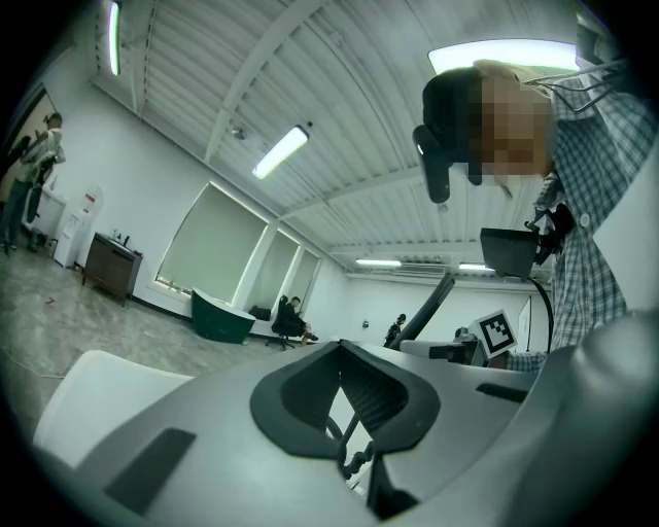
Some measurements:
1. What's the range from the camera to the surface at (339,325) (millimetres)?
4889
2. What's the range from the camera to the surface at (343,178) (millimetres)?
2206
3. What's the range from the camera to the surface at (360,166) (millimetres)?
1918
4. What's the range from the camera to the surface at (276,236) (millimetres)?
3649
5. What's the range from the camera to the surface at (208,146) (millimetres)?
1710
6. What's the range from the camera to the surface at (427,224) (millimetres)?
2509
